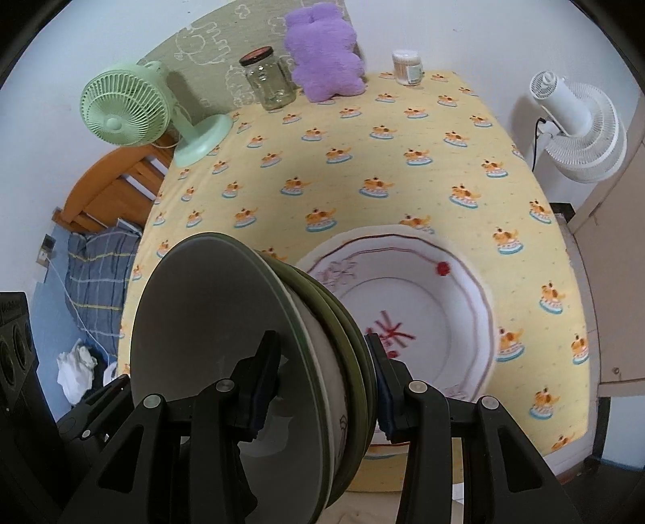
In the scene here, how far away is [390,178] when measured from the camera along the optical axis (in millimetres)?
294

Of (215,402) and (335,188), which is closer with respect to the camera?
(215,402)

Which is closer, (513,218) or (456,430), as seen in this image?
(456,430)

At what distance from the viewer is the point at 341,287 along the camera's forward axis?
0.743ft

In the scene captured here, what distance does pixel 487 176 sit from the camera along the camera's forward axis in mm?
258

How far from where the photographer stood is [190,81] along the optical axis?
39.9 centimetres

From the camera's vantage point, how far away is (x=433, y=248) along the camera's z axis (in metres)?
0.197

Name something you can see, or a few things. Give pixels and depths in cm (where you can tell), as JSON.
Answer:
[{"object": "white plate", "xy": [443, 306], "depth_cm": 19.6}, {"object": "bed", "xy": [96, 262]}]

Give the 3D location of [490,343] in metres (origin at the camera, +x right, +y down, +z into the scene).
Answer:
(0.133, 0.053, 0.156)

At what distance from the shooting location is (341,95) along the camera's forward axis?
0.399m

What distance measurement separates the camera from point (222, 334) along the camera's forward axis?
0.412 feet

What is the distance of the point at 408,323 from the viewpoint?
0.675 feet

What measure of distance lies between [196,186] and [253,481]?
0.469 metres

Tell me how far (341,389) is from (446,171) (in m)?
0.309

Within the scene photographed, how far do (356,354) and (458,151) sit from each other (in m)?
0.338

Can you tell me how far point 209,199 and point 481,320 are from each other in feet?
1.376

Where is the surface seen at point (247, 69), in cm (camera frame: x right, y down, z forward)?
(-14.2, -40.2, 34.3)

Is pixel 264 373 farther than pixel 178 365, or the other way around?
pixel 178 365
